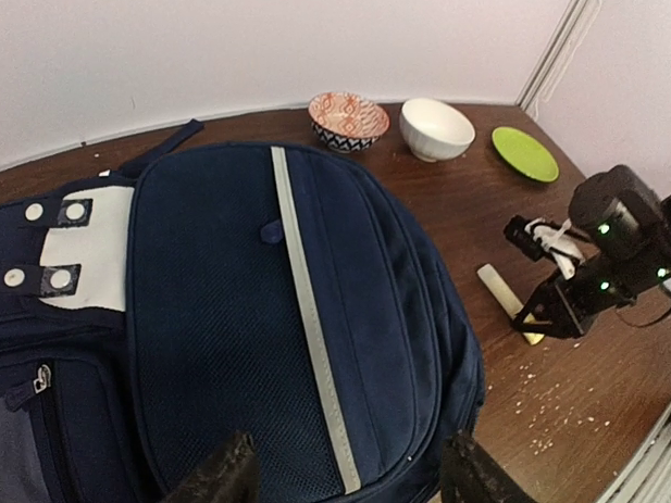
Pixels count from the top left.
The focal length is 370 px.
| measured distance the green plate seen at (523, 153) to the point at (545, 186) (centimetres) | 8 |
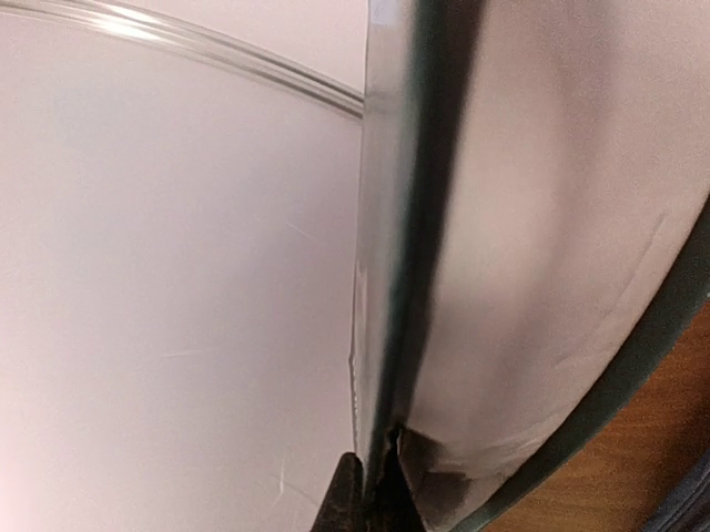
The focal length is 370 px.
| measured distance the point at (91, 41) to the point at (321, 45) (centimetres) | 29 |
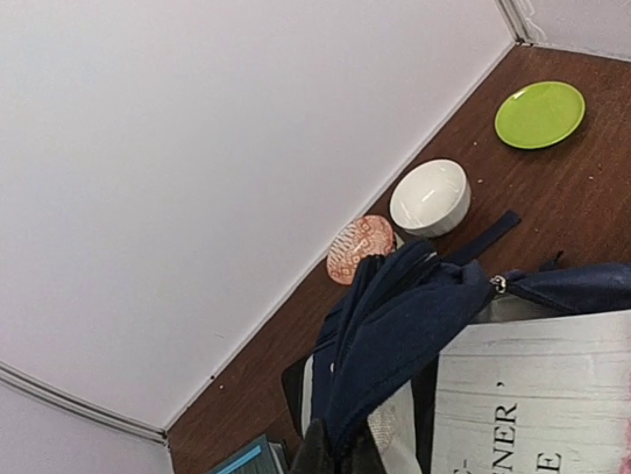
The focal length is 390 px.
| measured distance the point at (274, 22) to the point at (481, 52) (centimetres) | 42 |
